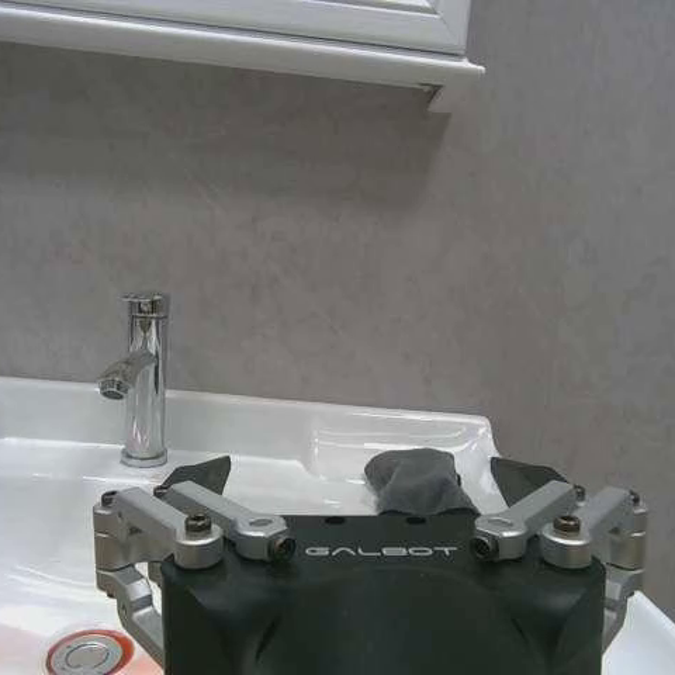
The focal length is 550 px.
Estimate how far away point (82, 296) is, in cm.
65.9
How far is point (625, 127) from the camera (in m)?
0.664
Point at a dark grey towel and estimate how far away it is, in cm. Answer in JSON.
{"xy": [415, 481], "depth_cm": 51.9}
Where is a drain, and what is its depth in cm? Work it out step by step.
Position in the image: (86, 653)
Edge pixels: (48, 652), (131, 652)
Apparent size = 131 − 48 = 83 px
Physical size ≈ 7.2 cm
Distance from the camera = focal length × physical size / apparent size = 550 × 7.2 / 83 = 47.7 cm
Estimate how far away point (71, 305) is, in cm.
66.0
